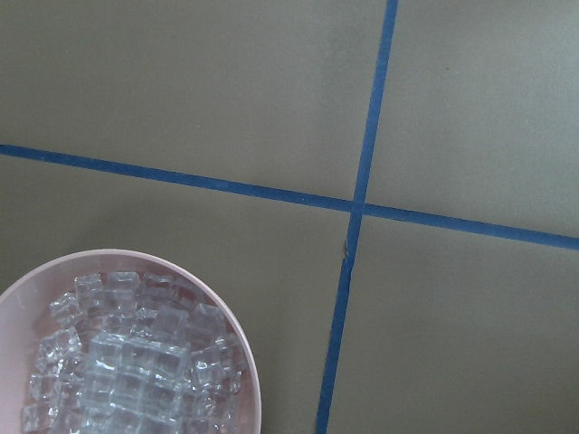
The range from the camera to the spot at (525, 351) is 343 mm.
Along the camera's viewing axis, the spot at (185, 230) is 369 mm out.
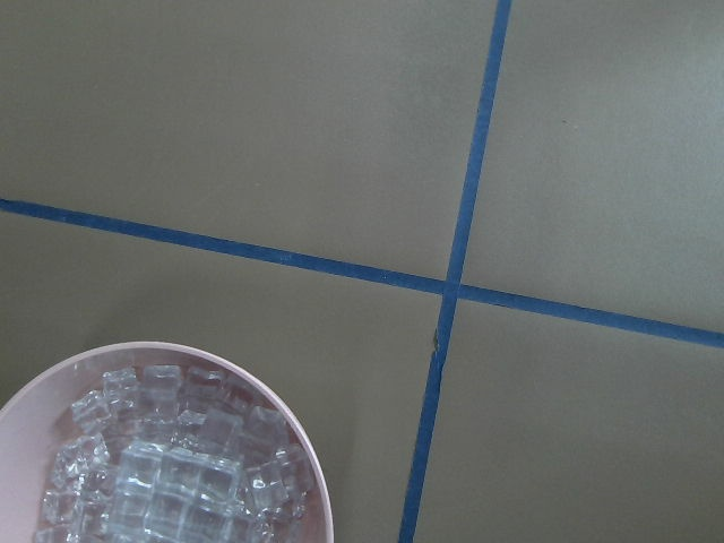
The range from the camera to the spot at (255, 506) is 311 mm.
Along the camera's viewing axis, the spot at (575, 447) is 355 mm out.
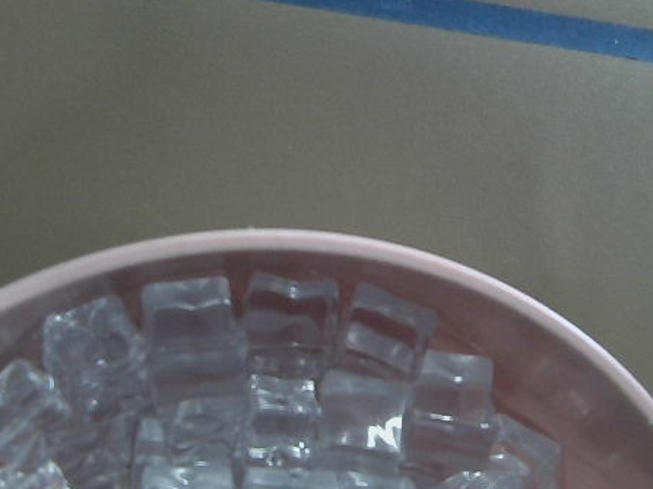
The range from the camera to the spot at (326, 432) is 172 mm.
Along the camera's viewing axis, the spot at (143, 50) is 204 mm out.
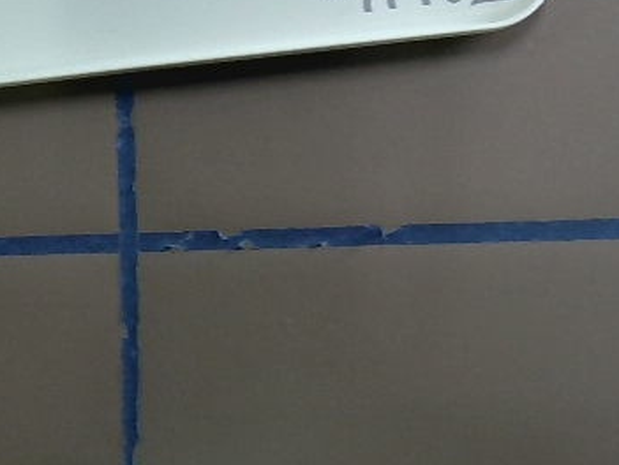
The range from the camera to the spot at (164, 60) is 406 mm.
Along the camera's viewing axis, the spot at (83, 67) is 416 mm out.
